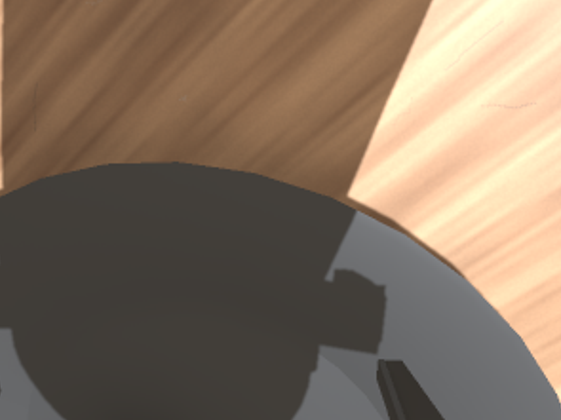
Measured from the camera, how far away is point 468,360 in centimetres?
19.4

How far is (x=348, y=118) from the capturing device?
186 millimetres

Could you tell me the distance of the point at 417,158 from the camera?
187mm

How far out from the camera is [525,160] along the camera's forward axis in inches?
7.18

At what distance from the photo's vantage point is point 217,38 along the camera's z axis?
0.601 ft

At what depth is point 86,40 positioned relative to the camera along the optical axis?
0.189 m

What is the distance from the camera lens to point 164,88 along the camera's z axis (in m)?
0.191

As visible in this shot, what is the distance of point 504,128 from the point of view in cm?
18.0

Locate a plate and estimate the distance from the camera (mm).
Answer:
(229, 371), 220 mm
